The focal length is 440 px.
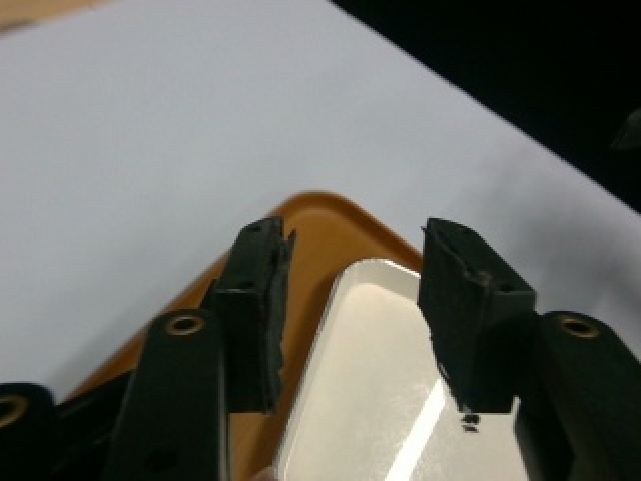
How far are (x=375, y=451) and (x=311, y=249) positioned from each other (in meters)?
0.118

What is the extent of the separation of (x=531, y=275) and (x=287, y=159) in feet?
0.643

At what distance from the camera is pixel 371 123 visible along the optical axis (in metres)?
0.358

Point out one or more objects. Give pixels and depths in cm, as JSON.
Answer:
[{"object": "white rectangular dish", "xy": [361, 383], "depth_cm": 23.3}]

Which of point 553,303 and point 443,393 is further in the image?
point 553,303

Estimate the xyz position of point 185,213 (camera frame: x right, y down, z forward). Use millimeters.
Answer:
(-81, -16, 260)

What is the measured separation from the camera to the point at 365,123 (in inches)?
13.99

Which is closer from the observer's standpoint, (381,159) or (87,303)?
(87,303)

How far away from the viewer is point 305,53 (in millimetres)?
382

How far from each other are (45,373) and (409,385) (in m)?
0.182

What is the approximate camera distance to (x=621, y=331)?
316mm

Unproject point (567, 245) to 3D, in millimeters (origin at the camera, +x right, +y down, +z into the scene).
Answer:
(198, 4, 349)

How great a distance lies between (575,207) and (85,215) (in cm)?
38.0

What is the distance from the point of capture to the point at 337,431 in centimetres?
21.6

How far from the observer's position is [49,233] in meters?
0.229

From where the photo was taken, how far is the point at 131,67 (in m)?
0.310

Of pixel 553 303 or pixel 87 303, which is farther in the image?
pixel 553 303

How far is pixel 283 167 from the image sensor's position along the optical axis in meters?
0.303
